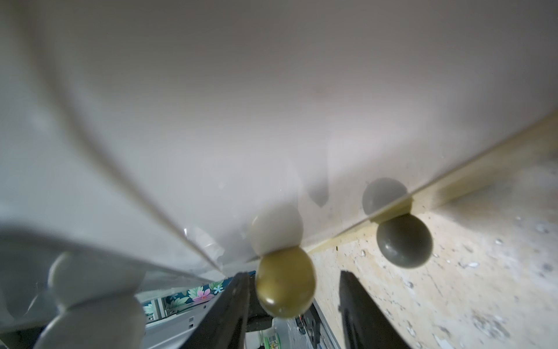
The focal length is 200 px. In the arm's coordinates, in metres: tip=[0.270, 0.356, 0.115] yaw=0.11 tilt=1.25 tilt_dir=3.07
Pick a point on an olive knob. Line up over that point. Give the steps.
Olive knob: at (285, 281)
Where the gripper would land: (385, 255)
Gap right in the image ≈ 0.008 m, ignoring height (the point only appears left of the landing spot because of the viewpoint)
Gap up in the image ≈ 0.009 m, ignoring height (the point only appears below the landing spot because of the viewpoint)
Image right, in the arm's axes = (cos(yaw), sin(yaw)) = (cos(0.11), sin(0.11)) = (0.994, 0.110)
Image up, in the arm's axes = (-sin(yaw), cos(yaw)) = (-0.110, 0.994)
Move = gap right × image right + gap up × image up = 0.008 × (0.994, 0.110) + 0.009 × (-0.110, 0.994) = (0.007, 0.010) m
Target = tip + move = (0.270, 0.356) + (0.007, 0.010) = (0.277, 0.366) m
Distance to move = √(0.007² + 0.010²) = 0.012 m
Lined up before the move (within 0.02 m)? 0.012 < 0.02, so yes
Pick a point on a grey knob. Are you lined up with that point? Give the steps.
Grey knob: at (404, 242)
Where the gripper would land: (385, 255)
Gap right in the image ≈ 0.006 m
Gap up in the image ≈ 0.012 m
Image right, in the arm's axes = (cos(yaw), sin(yaw)) = (cos(0.11), sin(0.11)) = (0.994, 0.110)
Image up, in the arm's axes = (-sin(yaw), cos(yaw)) = (-0.110, 0.994)
Move = gap right × image right + gap up × image up = 0.006 × (0.994, 0.110) + 0.012 × (-0.110, 0.994) = (0.005, 0.013) m
Target = tip + move = (0.270, 0.356) + (0.005, 0.013) = (0.275, 0.369) m
Distance to move = √(0.005² + 0.013²) = 0.014 m
Lined up (within 0.02 m)? 0.014 < 0.02, so yes
